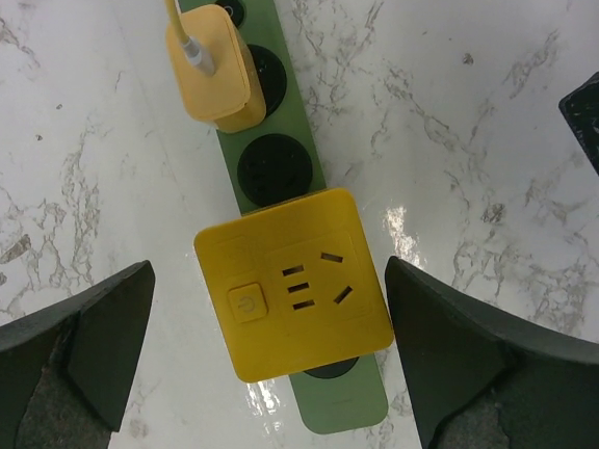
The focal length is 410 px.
If sunlight bounced off a mirror at the pale yellow charger plug at (226, 99) and landed on the teal socket strip at (347, 401), which way in the frame would the reflected light travel, left or right? Answer: Right.
In top-left-origin pixel coordinates, would checking whether the y of the pale yellow charger plug at (226, 99) is below the y of the teal socket strip at (347, 401) numerically return true? Answer: Yes.
If the items were numbered upward starting from the bottom of the picture, which of the teal socket strip at (347, 401) or the pale yellow charger plug at (226, 99) gets the larger number? Answer: The pale yellow charger plug.
If a robot asked for the item further right, in the camera's view, chose wrongly, which did it take, the teal socket strip at (347, 401) or the pale yellow charger plug at (226, 99)? Answer: The pale yellow charger plug.
